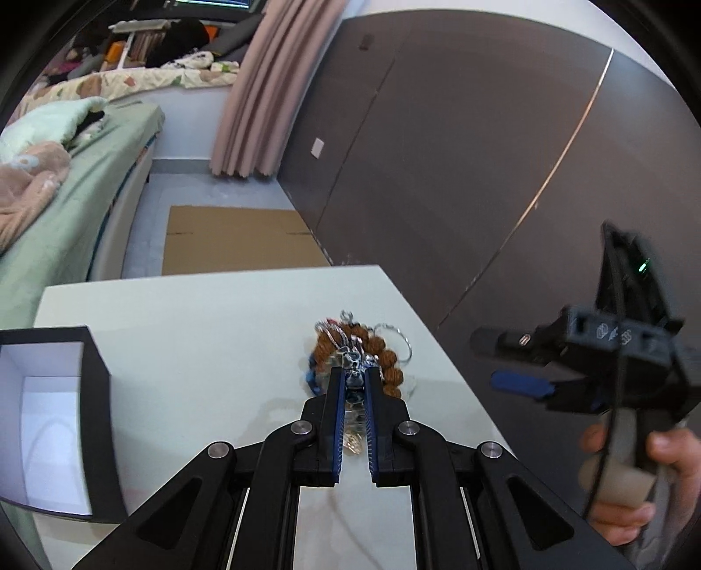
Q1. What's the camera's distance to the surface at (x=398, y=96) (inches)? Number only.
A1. 28.4

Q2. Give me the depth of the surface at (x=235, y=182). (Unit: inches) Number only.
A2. 53.4

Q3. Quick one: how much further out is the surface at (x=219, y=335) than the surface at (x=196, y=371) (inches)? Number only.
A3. 1.2

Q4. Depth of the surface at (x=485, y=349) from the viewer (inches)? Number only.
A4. 5.8

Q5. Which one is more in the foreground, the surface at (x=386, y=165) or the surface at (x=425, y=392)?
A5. surface at (x=425, y=392)

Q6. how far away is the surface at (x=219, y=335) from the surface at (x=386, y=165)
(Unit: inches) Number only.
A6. 32.0

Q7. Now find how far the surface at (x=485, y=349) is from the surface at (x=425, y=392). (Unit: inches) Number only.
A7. 4.9

